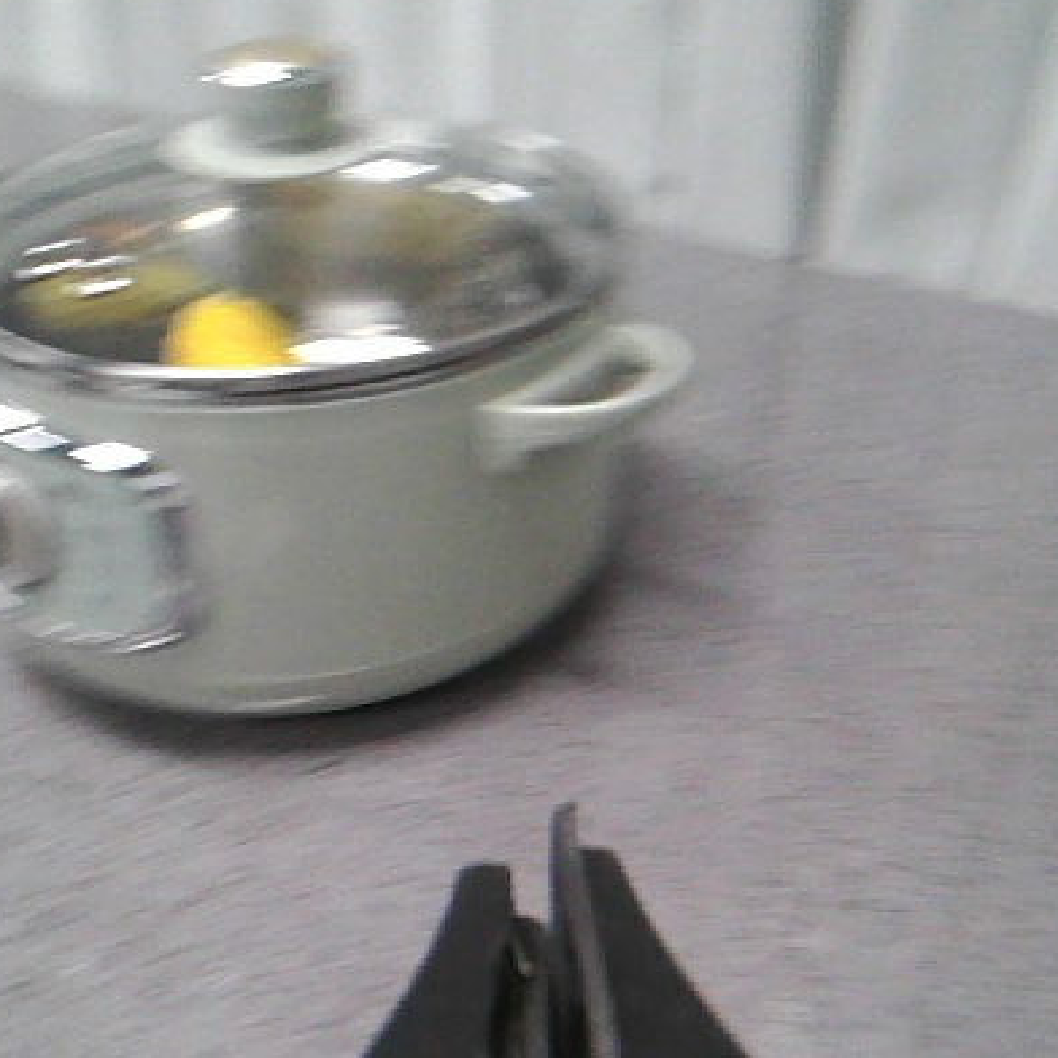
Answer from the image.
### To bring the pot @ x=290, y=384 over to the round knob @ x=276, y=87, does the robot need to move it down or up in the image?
up

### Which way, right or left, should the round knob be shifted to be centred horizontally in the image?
right

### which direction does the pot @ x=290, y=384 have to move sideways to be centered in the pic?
right

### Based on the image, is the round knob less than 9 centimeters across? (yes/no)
yes

